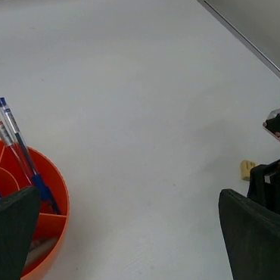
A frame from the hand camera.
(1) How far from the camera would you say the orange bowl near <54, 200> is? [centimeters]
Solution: 30.6 centimeters
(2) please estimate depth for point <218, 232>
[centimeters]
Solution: 41.0 centimeters
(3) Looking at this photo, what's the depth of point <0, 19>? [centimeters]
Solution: 54.0 centimeters
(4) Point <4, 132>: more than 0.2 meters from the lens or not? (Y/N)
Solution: Y
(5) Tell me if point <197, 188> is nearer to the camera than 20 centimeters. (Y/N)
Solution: N
